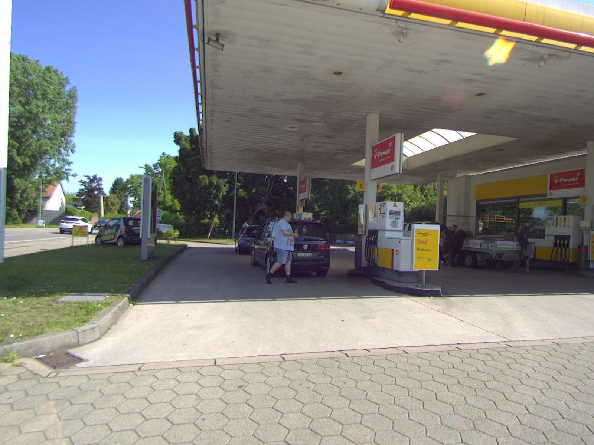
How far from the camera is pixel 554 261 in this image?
14.2m

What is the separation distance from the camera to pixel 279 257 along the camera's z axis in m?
9.06

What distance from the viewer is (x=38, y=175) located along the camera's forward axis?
58596 millimetres

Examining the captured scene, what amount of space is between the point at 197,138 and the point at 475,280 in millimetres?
12092

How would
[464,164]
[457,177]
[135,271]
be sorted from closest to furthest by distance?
[135,271] < [464,164] < [457,177]

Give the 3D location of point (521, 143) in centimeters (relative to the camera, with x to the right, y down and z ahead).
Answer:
(882, -298, 1443)

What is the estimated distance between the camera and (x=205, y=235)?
124 feet

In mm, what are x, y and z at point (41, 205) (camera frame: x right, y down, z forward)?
(-51348, -3244, 73249)

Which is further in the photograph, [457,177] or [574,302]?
[457,177]

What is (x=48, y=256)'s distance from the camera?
11623 mm

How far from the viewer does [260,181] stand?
132ft

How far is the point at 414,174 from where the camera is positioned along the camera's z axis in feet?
76.2

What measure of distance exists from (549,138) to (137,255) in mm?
15281

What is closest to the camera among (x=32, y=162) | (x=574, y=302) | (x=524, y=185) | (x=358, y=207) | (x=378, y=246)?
(x=574, y=302)

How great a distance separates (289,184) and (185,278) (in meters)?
36.0

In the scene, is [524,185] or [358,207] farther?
[524,185]

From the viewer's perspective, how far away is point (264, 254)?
34.3ft

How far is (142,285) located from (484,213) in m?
19.1

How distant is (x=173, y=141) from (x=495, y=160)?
30.3 metres

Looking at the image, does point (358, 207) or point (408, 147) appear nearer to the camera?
point (358, 207)

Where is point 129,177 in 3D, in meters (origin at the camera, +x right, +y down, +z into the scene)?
(-23.91, -6.23, 52.20)

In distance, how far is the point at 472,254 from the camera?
561 inches

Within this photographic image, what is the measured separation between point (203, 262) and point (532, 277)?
1029 cm
